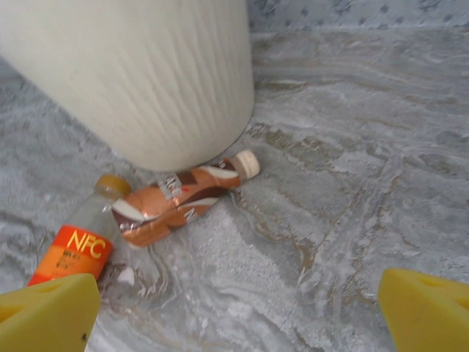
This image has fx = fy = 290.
In this photo, which edge of the brown bottle at pixel (x=180, y=198) faces toward the orange NFC bottle at pixel (x=76, y=248): left or right?
A) left
B) right
A
Does the orange NFC bottle at pixel (x=76, y=248) sit sideways between the brown bottle at pixel (x=180, y=198) and the image's right edge?
A) yes
B) no
B
